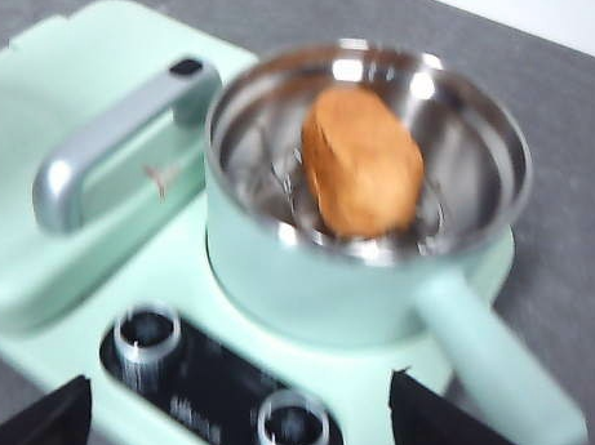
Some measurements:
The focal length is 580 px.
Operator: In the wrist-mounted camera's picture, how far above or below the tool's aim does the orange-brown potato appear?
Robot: 0.010 meters up
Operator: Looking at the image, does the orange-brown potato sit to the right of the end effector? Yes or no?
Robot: yes
